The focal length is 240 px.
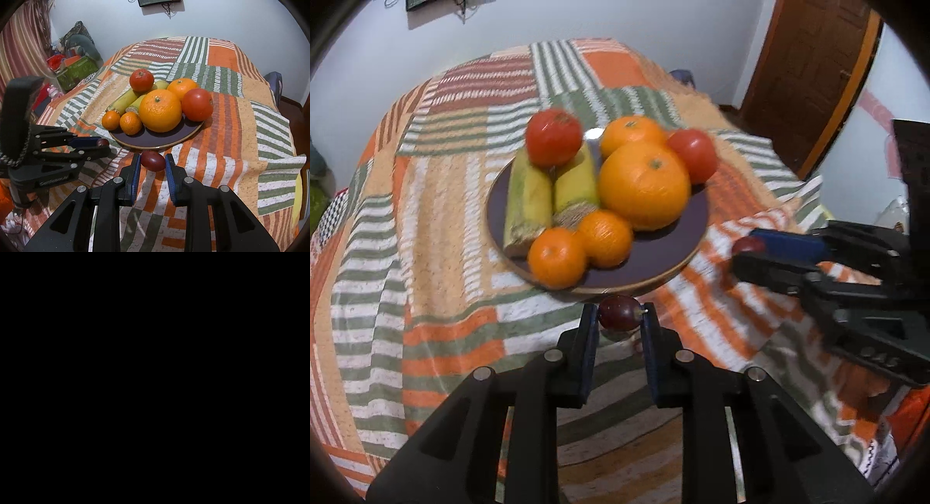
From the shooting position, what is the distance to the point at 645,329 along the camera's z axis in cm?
9.8

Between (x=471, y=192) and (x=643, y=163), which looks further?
(x=471, y=192)

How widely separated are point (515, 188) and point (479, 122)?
0.19m

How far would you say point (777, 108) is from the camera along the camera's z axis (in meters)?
1.34

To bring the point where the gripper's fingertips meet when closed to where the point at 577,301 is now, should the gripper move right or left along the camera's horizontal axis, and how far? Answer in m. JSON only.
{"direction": "left", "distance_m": 0.029}

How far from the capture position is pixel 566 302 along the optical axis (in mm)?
153

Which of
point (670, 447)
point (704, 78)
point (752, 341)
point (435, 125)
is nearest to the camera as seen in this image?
point (670, 447)

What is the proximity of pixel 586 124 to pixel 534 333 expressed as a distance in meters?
0.26

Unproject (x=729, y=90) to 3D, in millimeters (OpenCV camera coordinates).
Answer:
(928, -1380, 1562)

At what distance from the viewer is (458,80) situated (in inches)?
9.96

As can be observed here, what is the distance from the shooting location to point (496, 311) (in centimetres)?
13.9

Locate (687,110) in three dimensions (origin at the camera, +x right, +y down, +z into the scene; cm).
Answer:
(11.6, -24.7, 35.8)

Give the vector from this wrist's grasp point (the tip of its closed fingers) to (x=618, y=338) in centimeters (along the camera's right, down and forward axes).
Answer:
(-0.2, 2.1, 1.3)

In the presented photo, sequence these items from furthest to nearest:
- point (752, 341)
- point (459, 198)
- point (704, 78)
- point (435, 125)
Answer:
point (704, 78) → point (435, 125) → point (459, 198) → point (752, 341)

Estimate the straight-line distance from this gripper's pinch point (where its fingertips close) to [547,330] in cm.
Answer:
5.0

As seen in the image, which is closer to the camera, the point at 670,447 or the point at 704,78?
the point at 670,447

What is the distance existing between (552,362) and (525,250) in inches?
3.49

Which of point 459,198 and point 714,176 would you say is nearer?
point 459,198

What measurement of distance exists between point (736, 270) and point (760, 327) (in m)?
0.06

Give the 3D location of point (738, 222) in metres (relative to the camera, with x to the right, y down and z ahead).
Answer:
(0.103, -0.025, 0.192)

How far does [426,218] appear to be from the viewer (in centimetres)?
15.7

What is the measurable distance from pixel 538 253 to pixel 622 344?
0.08 metres

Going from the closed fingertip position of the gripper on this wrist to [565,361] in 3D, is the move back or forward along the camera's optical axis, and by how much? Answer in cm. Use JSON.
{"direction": "back", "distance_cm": 5.4}

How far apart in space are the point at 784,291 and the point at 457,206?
10.16 inches

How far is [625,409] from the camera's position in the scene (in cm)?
11.1

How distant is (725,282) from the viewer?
0.16m

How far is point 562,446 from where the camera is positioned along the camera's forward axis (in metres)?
0.10
